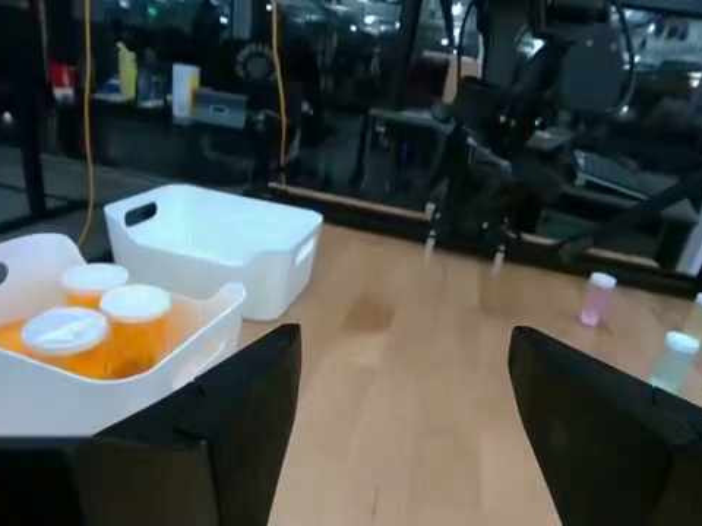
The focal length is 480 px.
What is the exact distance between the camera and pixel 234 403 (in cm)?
6.9

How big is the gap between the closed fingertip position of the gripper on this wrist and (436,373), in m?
0.339

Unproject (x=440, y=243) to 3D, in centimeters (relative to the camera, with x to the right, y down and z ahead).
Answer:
(14.1, -3.1, 73.9)

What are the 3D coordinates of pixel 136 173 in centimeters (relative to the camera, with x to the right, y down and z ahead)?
(-141.8, -59.6, 317.2)

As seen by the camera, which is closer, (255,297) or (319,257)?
(255,297)

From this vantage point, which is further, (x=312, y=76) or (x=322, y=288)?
(x=312, y=76)

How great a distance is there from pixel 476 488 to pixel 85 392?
246 millimetres

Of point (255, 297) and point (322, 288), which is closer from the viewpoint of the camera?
point (255, 297)

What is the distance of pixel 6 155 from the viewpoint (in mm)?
3432

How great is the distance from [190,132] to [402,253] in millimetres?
2041

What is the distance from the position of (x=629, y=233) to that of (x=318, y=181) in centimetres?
211.9

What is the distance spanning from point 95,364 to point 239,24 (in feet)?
8.059

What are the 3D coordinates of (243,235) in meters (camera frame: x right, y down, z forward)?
(-0.128, -0.032, 0.572)

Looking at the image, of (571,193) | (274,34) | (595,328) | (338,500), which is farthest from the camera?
(274,34)

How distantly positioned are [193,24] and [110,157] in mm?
1267

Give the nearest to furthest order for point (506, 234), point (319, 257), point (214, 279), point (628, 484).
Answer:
1. point (628, 484)
2. point (214, 279)
3. point (319, 257)
4. point (506, 234)

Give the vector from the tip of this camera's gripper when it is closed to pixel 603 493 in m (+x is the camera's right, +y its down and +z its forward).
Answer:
(0.025, 0.014, -0.040)

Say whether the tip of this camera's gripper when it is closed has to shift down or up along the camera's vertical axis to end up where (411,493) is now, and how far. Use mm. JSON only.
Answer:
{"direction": "down", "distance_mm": 129}

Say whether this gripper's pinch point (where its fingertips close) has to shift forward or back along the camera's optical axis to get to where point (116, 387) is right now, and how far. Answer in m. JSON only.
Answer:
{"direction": "forward", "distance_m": 0.141}

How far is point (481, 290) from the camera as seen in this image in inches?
24.29

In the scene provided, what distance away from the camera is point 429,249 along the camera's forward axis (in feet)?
2.386

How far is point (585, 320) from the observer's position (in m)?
0.560

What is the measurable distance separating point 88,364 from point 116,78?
2.692 m

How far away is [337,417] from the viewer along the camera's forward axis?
360 mm

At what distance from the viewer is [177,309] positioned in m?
0.386

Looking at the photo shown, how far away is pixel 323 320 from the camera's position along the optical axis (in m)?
0.491

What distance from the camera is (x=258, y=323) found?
46.7 cm
